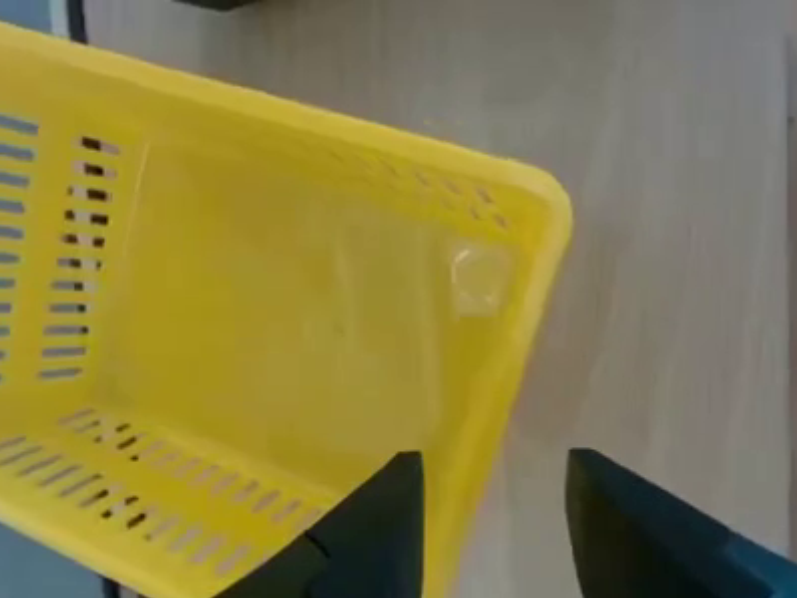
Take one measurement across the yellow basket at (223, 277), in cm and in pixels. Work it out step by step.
Real size ≈ 11.4 cm
Opposite edges: (125, 582), (258, 92)
Apparent size = √((258 − 125)² + (582 − 92)²) = 508 px
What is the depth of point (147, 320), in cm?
21.2
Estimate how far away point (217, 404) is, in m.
0.210
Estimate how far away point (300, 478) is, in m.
0.203
